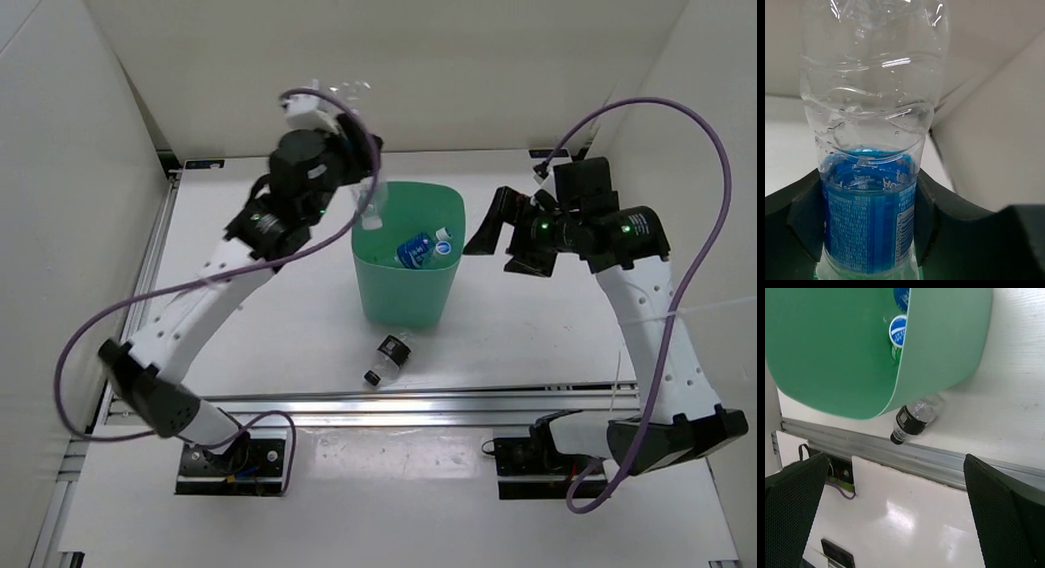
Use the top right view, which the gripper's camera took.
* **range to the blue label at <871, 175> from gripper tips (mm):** 39
